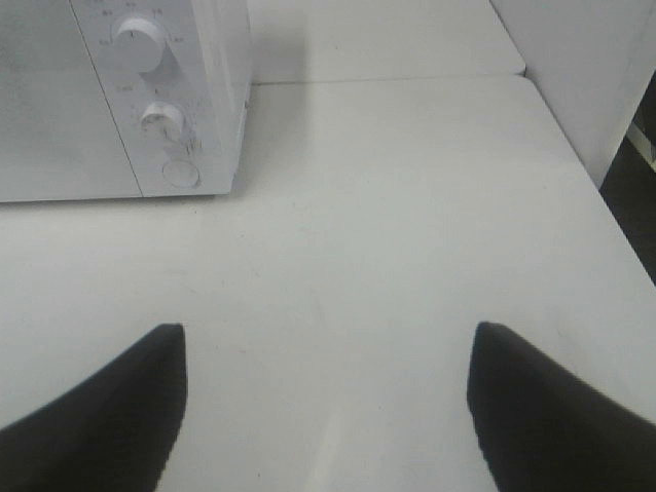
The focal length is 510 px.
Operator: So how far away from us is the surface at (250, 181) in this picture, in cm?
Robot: 57.9 centimetres
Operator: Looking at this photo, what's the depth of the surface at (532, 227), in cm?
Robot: 51.9 centimetres
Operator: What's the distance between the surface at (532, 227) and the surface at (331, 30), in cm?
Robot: 48.9 centimetres
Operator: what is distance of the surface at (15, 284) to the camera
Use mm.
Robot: 490 millimetres
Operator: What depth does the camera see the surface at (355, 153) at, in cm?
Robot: 60.9 centimetres
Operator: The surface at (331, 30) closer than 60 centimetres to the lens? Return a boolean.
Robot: false
